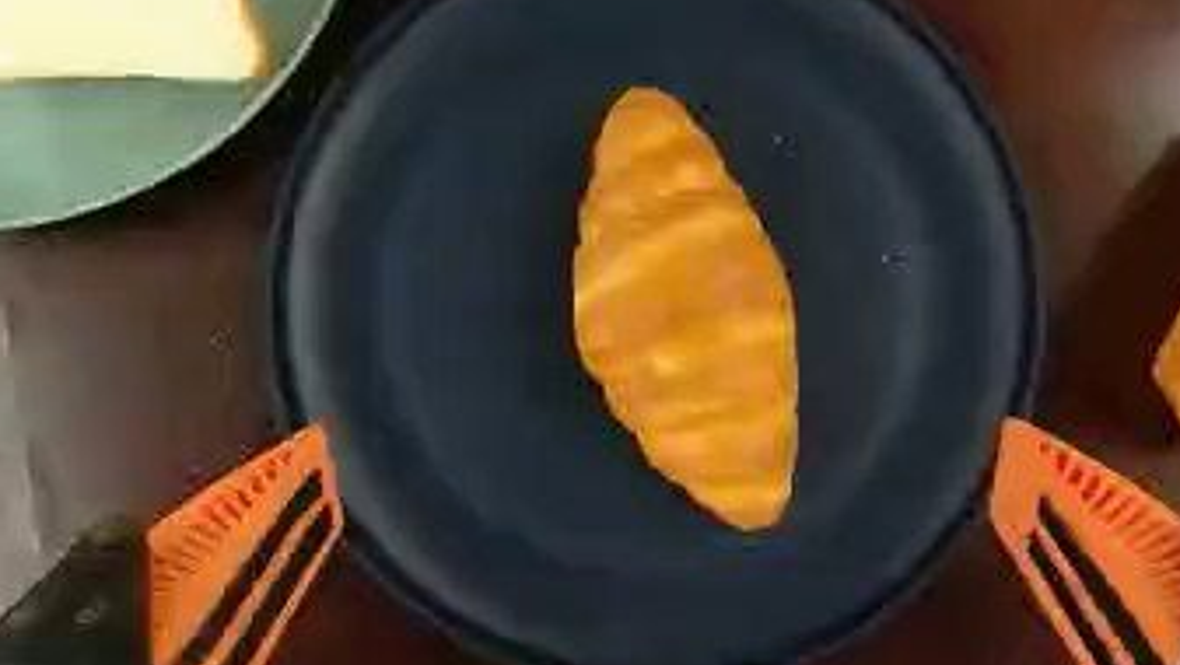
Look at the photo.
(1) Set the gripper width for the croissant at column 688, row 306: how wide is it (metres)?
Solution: Probably around 0.068 m.
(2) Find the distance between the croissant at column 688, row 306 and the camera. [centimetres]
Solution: Somewhere near 24.6 cm.
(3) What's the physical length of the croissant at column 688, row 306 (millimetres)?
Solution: It comes to about 122 mm.
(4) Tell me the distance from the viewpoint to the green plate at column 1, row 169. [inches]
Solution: It's about 11.5 in away.
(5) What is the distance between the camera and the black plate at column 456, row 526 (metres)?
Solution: Approximately 0.280 m.
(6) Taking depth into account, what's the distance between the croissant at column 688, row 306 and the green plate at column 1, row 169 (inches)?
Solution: Best guess: 9.9 in.
